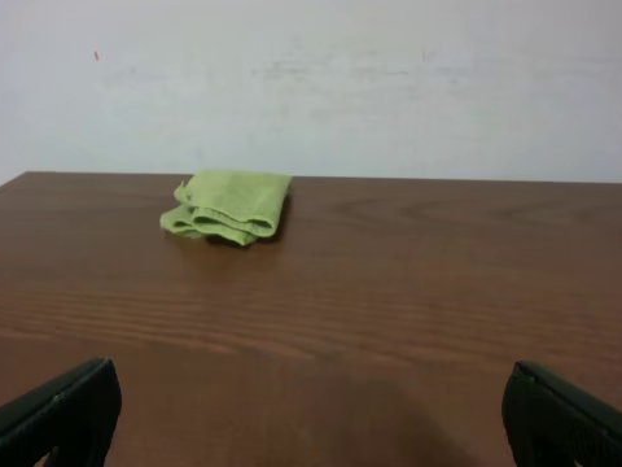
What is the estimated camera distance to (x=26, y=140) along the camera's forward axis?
69.4cm

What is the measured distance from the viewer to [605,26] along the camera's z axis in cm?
51.3

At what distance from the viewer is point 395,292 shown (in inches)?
15.41

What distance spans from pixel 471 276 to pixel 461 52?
31.6cm

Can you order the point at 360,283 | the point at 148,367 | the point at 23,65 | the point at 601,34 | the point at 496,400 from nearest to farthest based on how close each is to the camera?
the point at 496,400 → the point at 148,367 → the point at 360,283 → the point at 601,34 → the point at 23,65

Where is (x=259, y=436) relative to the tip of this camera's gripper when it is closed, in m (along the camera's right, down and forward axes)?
(-0.031, 0.097, 0.175)

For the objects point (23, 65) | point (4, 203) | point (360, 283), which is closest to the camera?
point (360, 283)

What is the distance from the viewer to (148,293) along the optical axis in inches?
15.80

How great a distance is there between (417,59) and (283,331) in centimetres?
41.3

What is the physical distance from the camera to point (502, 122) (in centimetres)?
58.3

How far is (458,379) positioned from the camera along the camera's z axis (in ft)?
0.996

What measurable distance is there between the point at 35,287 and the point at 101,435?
15.73 inches

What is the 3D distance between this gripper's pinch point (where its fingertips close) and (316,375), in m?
0.228

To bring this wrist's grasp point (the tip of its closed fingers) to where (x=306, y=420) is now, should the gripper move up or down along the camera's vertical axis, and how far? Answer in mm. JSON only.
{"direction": "down", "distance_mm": 90}

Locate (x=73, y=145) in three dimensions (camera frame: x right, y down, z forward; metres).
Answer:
(-0.393, -0.145, 0.688)

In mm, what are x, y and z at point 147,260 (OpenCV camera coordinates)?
(-177, 28, 451)

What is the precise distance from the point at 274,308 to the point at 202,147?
376 mm

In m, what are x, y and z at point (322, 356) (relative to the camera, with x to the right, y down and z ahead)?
(0.008, 0.095, 0.328)

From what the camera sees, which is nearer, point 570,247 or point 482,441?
point 482,441

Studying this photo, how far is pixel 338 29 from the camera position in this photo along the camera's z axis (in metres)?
0.560

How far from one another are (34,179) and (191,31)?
1.126 feet

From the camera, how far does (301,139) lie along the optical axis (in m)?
0.637

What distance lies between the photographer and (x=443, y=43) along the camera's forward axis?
1.800 ft

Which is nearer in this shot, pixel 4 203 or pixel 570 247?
pixel 570 247

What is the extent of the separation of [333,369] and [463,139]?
42.1cm

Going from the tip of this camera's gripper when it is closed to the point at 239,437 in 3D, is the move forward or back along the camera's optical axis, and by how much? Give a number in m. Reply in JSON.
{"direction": "forward", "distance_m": 0.174}

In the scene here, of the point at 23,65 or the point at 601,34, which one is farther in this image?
the point at 23,65
